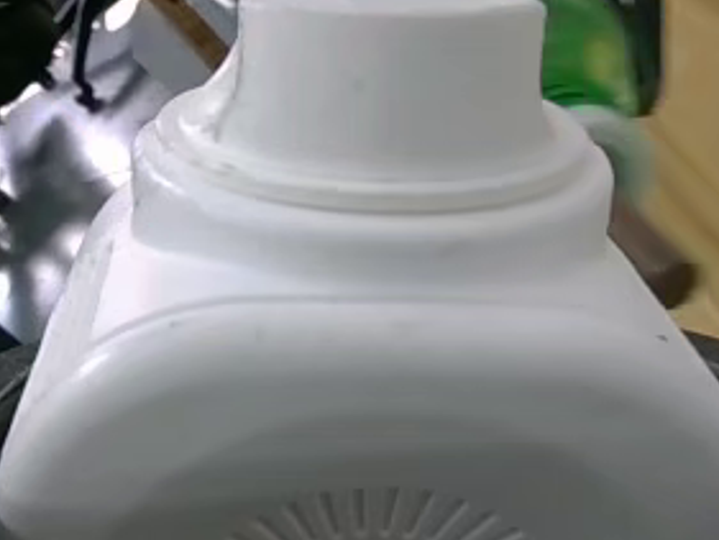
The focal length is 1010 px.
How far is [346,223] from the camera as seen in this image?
6.7cm

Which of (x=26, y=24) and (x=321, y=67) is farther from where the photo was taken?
(x=26, y=24)

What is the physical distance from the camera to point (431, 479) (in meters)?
0.069

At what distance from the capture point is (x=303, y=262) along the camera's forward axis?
0.223 ft

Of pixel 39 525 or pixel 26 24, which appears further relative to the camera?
pixel 26 24

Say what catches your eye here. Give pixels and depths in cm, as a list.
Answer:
- heater (387, 492): 6.9 cm

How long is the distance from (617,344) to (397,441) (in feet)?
0.052

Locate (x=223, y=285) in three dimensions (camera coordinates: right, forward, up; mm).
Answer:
(-9, 68, -1)

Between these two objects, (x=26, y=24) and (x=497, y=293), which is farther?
(x=26, y=24)

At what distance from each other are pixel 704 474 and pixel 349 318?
0.088 feet

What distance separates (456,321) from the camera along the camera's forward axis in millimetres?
67

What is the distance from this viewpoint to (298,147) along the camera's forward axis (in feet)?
0.224

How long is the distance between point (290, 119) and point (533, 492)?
30mm

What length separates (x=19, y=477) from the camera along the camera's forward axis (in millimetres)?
65

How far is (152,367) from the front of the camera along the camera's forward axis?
0.063 m

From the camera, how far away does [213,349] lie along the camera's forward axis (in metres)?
0.063

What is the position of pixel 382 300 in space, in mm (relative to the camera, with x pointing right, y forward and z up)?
(1, 68, -2)

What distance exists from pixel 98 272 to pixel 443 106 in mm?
29
